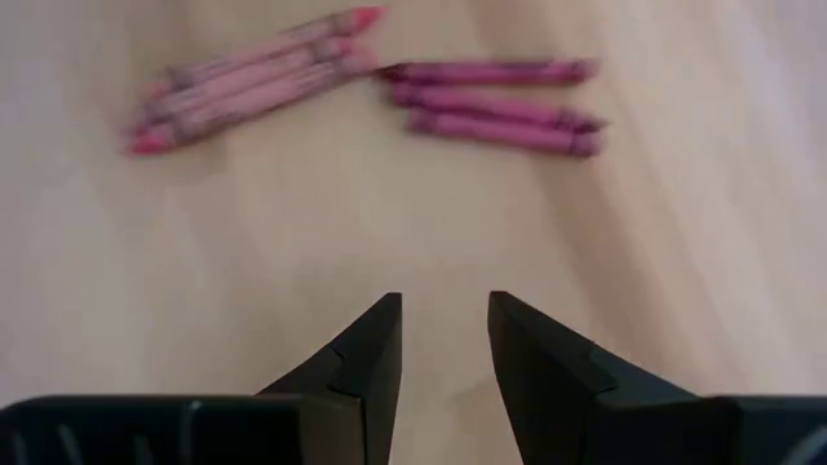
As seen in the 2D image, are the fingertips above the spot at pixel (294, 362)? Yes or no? Yes.
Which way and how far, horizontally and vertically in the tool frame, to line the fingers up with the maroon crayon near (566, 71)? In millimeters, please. Right: 54 millimetres, up: 58 millimetres.
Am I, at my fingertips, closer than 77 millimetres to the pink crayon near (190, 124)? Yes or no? No.
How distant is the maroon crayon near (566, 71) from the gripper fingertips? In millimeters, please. Around 120 millimetres.
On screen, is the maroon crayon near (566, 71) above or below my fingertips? Above.
